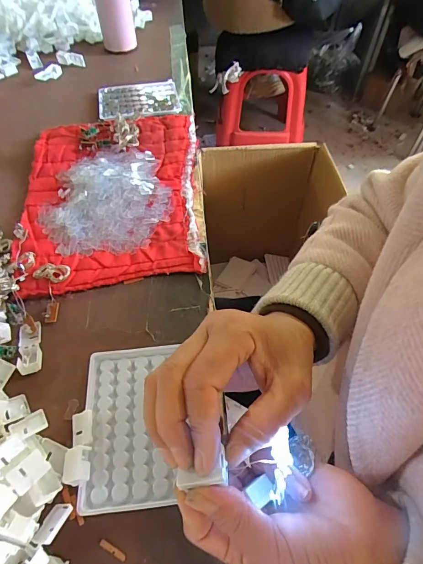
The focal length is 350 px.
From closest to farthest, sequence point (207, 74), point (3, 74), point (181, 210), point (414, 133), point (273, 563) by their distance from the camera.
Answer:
1. point (273, 563)
2. point (181, 210)
3. point (3, 74)
4. point (414, 133)
5. point (207, 74)

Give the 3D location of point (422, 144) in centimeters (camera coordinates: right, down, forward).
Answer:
(90.8, -59.3, 152.6)

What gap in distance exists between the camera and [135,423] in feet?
1.003

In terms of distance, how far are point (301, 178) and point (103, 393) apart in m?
0.821

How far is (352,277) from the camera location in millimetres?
295

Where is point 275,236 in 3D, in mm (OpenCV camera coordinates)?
(204, -143, 1127)

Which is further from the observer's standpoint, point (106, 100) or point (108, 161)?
point (106, 100)

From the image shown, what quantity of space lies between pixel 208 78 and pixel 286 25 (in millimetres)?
1055

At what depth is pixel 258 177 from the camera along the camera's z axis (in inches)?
36.77

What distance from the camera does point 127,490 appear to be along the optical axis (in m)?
0.277

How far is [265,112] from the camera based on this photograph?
71.80 inches

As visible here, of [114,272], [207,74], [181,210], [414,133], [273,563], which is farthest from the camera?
[207,74]

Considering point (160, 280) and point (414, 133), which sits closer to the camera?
point (160, 280)

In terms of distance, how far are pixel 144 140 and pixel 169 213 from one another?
158 mm

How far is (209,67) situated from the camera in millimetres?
2121

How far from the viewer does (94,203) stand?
43.9 centimetres

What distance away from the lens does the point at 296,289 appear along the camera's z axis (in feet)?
0.921

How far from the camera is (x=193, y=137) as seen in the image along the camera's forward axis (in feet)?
1.744

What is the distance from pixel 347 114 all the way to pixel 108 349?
1983mm

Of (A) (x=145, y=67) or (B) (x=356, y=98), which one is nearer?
(A) (x=145, y=67)

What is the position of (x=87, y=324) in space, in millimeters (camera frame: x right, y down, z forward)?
(-127, 43, 362)

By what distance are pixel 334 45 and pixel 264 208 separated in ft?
4.807

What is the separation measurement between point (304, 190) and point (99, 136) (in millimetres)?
648
